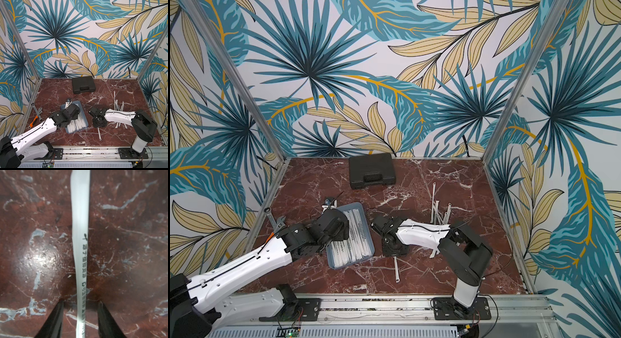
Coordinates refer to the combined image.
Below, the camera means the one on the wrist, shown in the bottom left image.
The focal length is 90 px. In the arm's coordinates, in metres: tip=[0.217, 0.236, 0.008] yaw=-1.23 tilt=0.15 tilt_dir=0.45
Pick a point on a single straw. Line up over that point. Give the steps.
Single straw: pixel (80, 213)
Going straight down, the gripper lands at: (80, 306)
Offset right in the picture ≈ -0.001 m
Offset up in the picture ≈ 0.082 m
Picture right, in the arm's axes = (cos(yaw), sin(yaw)) = (cos(-1.23), sin(-1.23)) = (0.334, -0.942)
Picture up, in the arm's axes = (-sin(yaw), cos(yaw)) = (0.942, 0.334)
Move = offset right × picture right + offset up × picture up = -0.001 × (0.334, -0.942) + 0.082 × (0.942, 0.334) = (0.077, 0.028) m
Target = tip + move = (0.217, 0.236) + (0.077, 0.028) = (0.294, 0.264) m
Distance to move = √(0.077² + 0.028²) = 0.082 m
Lined up before moving (within 0.02 m)? 0.082 ≥ 0.02, so no
